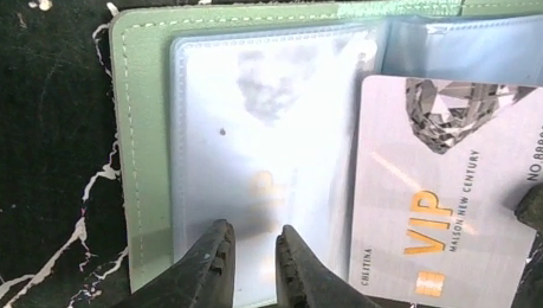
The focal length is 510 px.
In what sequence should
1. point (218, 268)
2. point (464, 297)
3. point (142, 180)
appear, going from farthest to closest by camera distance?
point (464, 297), point (142, 180), point (218, 268)

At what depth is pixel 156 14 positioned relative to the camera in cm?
12.0

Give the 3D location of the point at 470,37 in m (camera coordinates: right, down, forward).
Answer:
(0.058, -0.034, 0.151)

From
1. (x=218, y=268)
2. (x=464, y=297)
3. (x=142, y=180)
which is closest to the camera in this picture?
(x=218, y=268)

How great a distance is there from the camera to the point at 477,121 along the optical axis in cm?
13.8

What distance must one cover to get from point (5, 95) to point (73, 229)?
41 millimetres

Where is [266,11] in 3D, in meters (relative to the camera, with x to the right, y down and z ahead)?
(-0.001, -0.036, 0.131)

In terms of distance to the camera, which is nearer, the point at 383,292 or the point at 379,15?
the point at 379,15

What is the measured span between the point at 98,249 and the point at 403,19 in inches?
4.24

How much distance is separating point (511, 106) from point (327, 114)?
0.157 feet

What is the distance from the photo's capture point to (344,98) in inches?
5.71

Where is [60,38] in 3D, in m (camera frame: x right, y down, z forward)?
(-0.048, -0.026, 0.115)

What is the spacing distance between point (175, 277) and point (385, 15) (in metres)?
0.09

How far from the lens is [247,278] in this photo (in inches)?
6.37

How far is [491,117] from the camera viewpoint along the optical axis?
0.14 metres

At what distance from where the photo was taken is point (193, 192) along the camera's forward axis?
5.47 inches

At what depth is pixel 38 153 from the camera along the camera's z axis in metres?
0.12

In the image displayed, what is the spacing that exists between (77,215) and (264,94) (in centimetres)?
6.0

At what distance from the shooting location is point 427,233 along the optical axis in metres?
0.16

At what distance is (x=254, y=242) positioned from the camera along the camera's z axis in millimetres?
155

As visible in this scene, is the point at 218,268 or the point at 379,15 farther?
the point at 379,15

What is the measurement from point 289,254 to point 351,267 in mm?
67

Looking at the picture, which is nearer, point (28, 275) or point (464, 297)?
point (28, 275)
